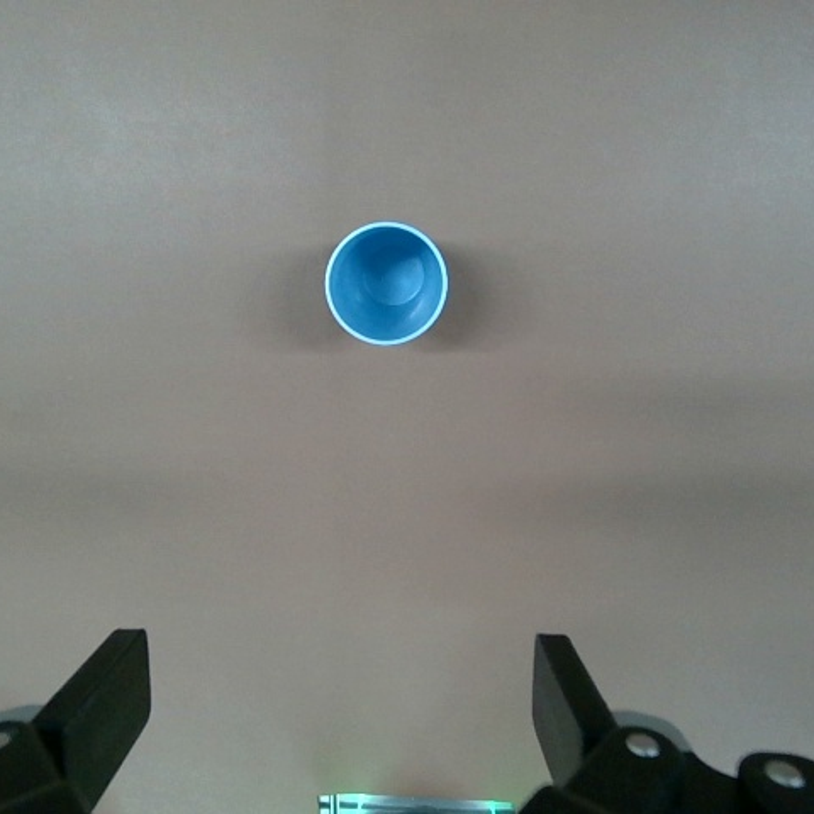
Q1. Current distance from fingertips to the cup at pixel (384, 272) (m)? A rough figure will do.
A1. 0.39 metres

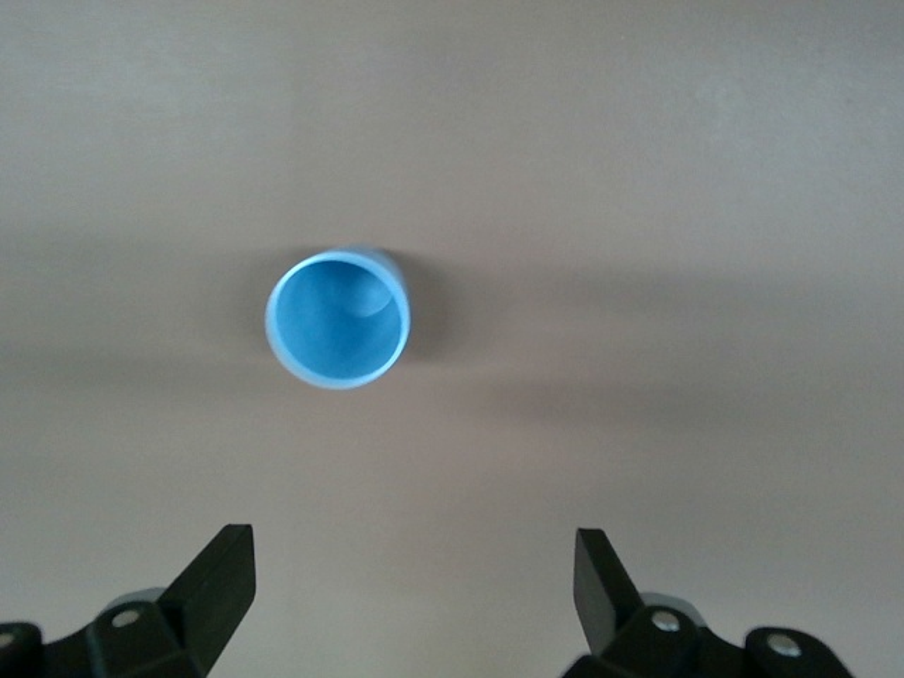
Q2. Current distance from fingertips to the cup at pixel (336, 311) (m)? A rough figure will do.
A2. 0.26 metres

